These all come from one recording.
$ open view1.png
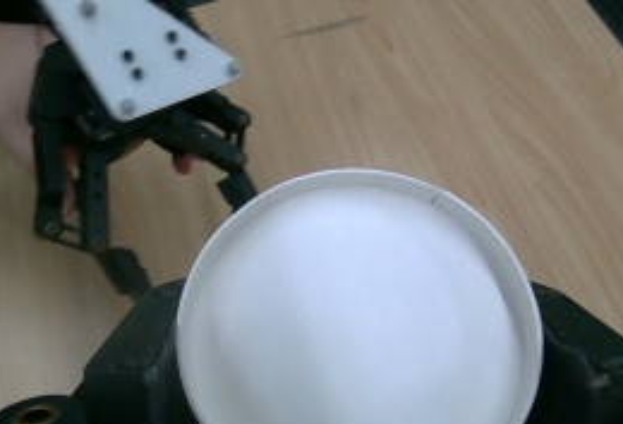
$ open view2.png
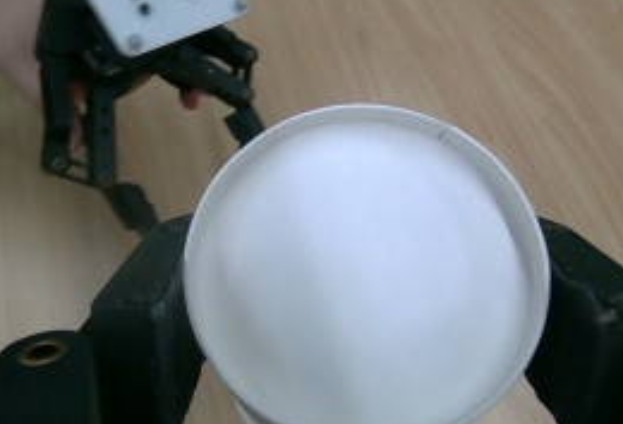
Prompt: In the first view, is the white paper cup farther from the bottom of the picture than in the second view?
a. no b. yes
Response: a.

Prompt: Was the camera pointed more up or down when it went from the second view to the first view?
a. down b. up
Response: b.

